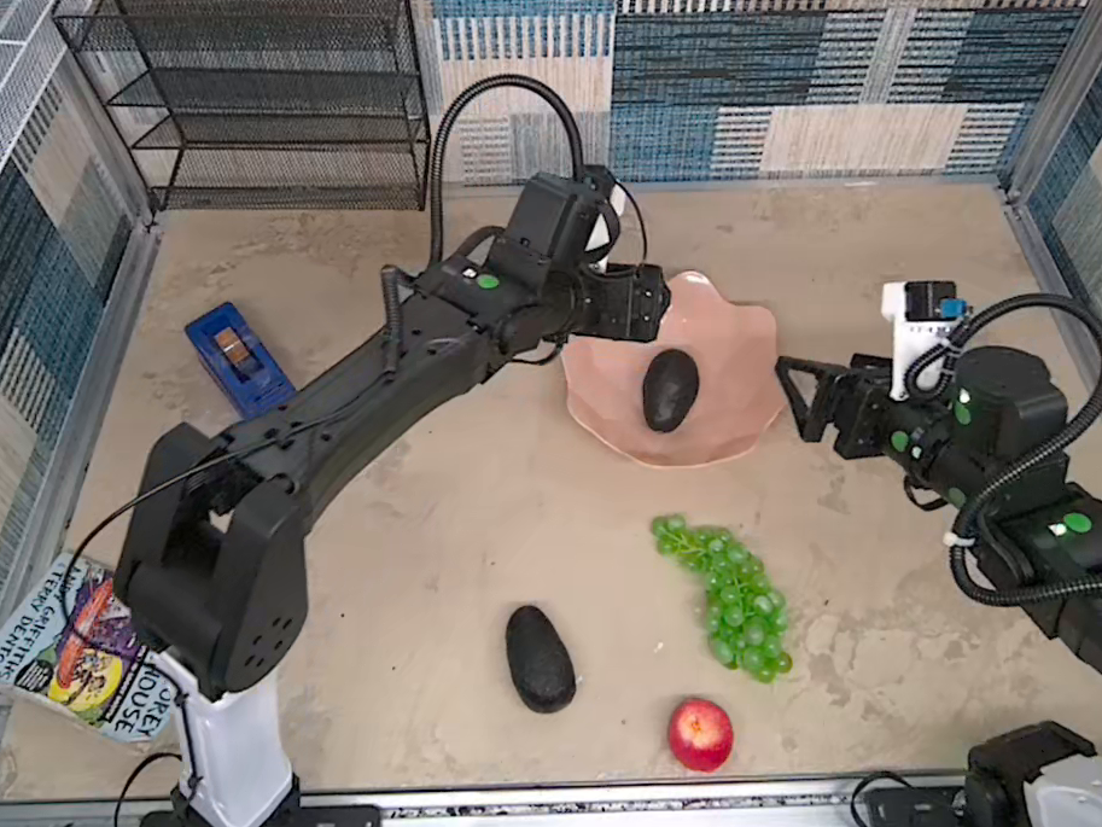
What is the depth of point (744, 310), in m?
1.041
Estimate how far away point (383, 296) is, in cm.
59.1
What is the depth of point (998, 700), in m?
0.827
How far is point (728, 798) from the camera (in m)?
0.786
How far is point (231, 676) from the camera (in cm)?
48.8
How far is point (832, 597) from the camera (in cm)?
88.7
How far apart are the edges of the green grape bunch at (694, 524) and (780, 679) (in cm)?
15.5
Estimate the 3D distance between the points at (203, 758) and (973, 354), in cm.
56.8
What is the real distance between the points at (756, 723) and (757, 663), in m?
0.062
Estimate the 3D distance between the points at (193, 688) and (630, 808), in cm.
44.9
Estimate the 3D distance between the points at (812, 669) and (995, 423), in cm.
36.4
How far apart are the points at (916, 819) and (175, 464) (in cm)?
67.1
